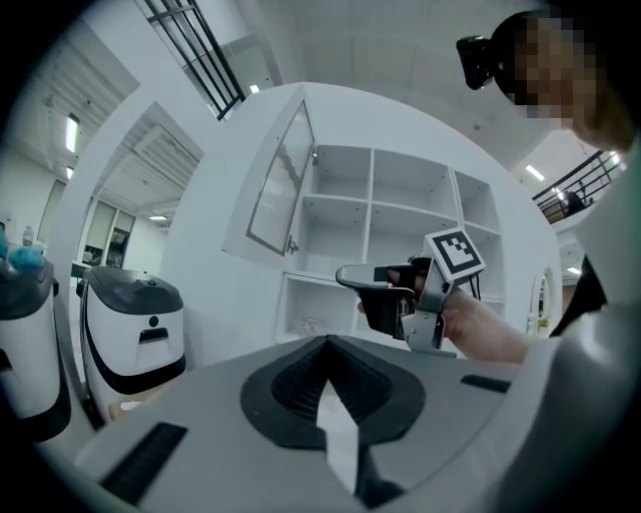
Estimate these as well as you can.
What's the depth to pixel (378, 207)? 57.6 cm from the camera.
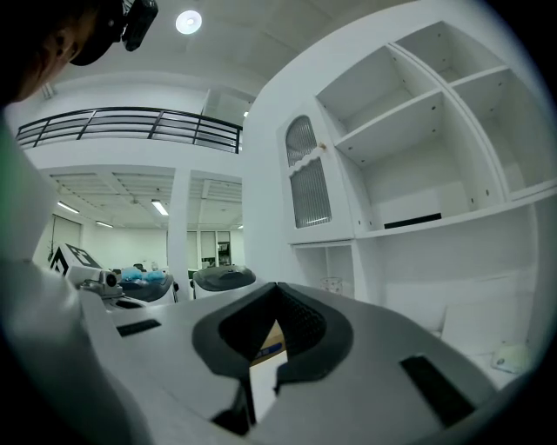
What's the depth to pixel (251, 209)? 164.1 cm from the camera.
